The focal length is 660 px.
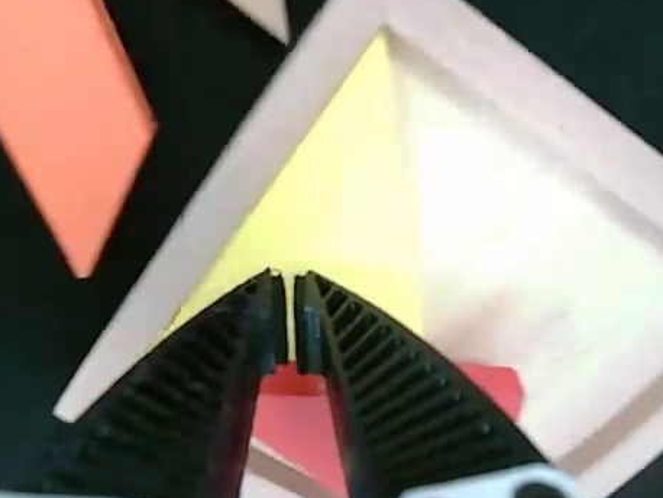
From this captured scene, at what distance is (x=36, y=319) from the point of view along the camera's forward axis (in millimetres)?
155

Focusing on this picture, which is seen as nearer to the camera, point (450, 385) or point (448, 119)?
point (450, 385)

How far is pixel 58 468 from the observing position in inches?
3.35

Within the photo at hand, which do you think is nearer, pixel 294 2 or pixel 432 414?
pixel 432 414

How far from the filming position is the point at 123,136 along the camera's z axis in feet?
0.434

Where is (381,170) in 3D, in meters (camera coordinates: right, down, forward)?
(0.010, -0.017, 0.137)

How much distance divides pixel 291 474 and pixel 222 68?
0.357 ft

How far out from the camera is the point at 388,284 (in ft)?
0.496

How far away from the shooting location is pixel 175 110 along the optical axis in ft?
0.432

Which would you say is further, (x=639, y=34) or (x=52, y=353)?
(x=52, y=353)

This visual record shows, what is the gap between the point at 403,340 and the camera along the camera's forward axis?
0.111m

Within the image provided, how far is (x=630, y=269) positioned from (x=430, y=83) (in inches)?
2.56

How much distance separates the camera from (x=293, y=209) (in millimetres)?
141

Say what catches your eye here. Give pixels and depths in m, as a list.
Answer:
- square wooden tray (254,171): 0.136 m
- orange parallelogram (47,84): 0.128 m

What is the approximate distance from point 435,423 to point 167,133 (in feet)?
0.260

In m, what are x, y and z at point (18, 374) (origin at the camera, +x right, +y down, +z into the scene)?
(-0.076, 0.030, 0.162)

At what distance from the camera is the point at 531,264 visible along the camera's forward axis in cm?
15.0

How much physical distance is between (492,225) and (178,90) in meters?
0.073
